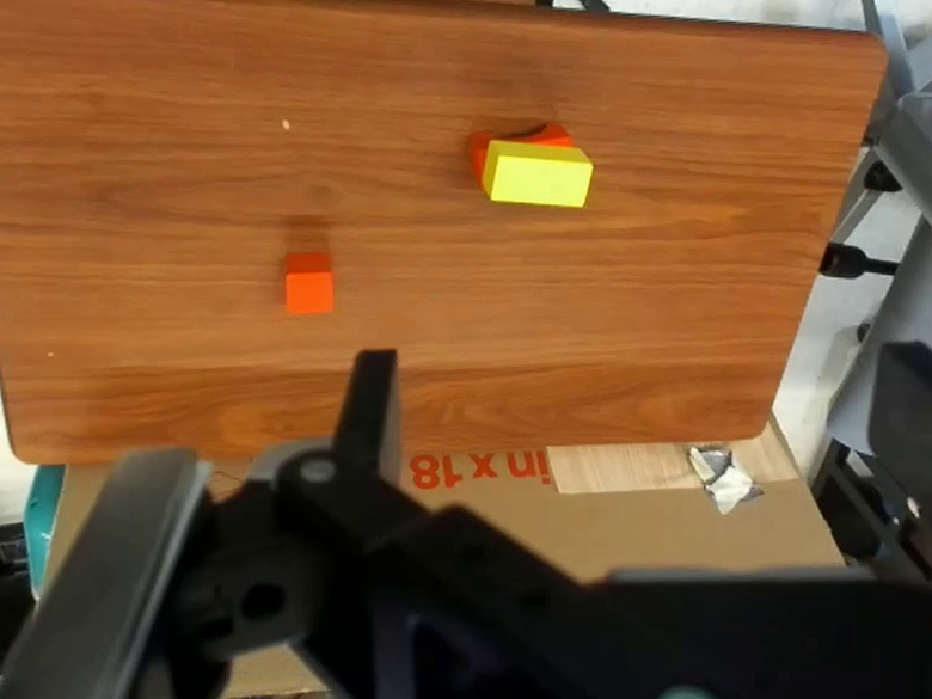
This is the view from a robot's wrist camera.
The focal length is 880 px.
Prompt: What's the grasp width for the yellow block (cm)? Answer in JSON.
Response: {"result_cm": 3.7}

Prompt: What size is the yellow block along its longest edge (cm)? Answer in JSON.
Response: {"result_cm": 6.7}

